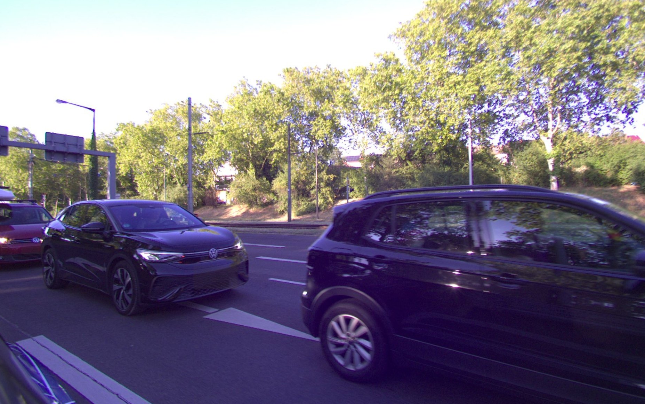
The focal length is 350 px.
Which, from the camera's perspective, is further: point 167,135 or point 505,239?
point 167,135

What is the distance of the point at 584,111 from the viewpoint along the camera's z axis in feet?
122

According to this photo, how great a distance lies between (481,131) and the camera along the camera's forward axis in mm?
36072

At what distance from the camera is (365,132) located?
147ft

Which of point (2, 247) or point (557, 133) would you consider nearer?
point (2, 247)

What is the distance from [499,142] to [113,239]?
42.6 meters

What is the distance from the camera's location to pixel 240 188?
54901mm

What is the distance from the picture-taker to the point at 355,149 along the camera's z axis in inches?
1822

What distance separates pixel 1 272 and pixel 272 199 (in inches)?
1640

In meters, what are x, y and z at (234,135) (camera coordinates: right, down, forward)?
(-12.22, -8.96, 47.86)

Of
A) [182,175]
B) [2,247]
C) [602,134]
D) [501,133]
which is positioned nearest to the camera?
[2,247]

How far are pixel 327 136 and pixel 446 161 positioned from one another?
14.4 metres

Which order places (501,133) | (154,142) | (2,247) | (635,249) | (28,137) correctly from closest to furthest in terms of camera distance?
(635,249) → (2,247) → (501,133) → (154,142) → (28,137)

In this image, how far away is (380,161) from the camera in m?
43.6

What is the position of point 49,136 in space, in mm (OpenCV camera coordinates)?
(-20272, -4694, 25321)

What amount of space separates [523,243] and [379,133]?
45168mm

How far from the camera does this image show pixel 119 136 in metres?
68.5

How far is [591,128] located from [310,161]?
3340 cm

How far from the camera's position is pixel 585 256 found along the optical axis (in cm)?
300

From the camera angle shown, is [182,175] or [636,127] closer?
[636,127]

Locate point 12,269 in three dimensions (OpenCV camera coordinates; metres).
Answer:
(-7.16, 1.50, 7.85)

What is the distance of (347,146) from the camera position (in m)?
50.2

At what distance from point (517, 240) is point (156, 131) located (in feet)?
224
